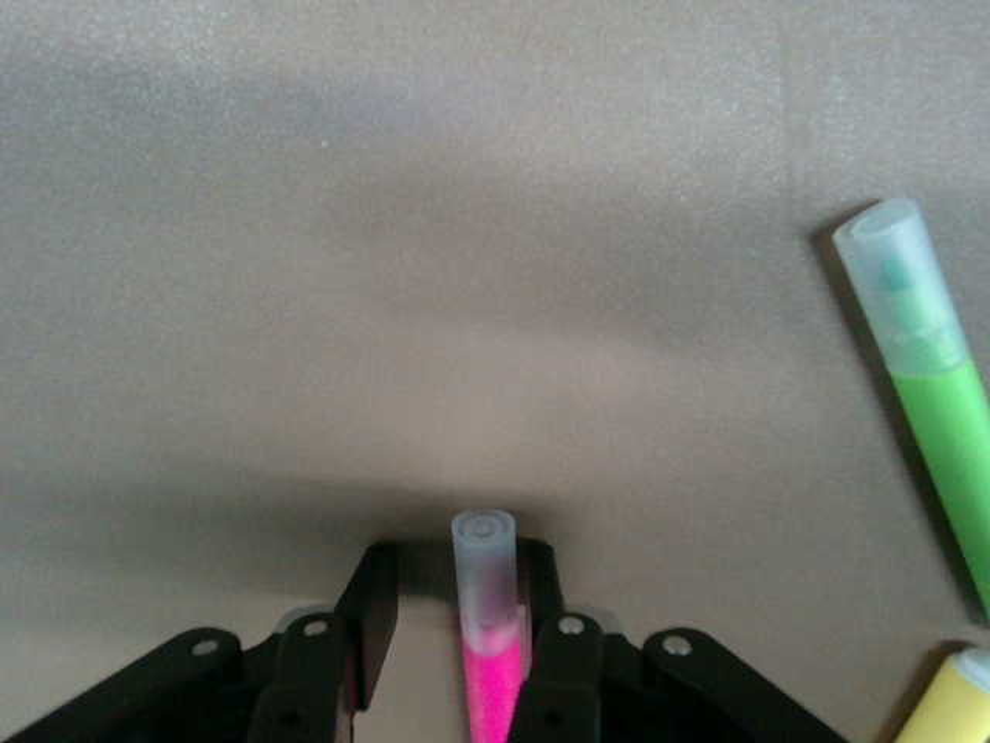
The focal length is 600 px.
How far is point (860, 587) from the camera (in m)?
0.16
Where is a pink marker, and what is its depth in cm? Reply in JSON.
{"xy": [483, 533], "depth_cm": 14.3}
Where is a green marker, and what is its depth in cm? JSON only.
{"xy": [885, 246], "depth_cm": 11.8}
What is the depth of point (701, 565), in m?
0.16
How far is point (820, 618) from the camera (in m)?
0.17
